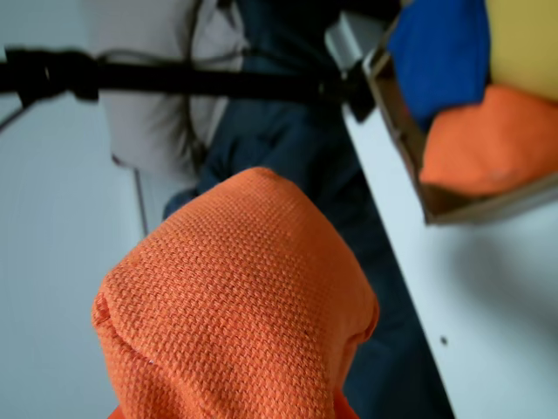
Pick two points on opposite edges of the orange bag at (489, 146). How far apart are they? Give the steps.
Real size ~ 5.9 cm
Edge pixels: (489, 86), (489, 195)
Apparent size = 195 - 86 = 109 px
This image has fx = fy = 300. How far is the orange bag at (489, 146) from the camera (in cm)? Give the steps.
Depth = focal length * real size / apparent size = 300 * 5.9 / 109 = 16.2 cm
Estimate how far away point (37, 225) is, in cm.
81.5
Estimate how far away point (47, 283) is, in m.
0.792
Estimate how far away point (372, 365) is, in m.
0.403
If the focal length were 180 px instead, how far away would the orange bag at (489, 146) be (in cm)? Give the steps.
Depth = focal length * real size / apparent size = 180 * 5.9 / 109 = 9.7 cm
